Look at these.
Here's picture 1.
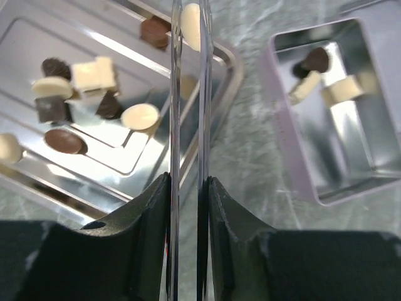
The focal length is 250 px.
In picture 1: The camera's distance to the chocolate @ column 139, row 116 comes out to 26.5 cm.
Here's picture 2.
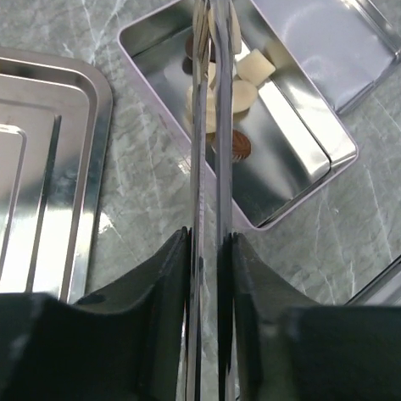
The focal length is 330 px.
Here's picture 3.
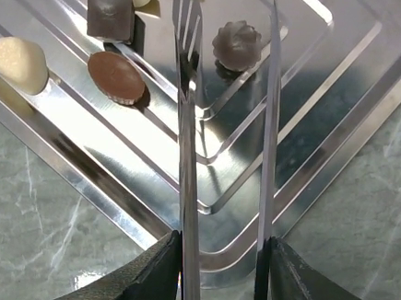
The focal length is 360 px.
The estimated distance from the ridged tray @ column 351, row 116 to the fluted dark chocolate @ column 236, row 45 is 8.7 cm.
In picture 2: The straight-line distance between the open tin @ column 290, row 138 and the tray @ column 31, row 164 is 22.7 cm.
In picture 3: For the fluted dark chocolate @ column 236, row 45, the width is 3.0 cm.
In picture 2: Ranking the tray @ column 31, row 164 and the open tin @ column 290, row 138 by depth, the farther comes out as the open tin.
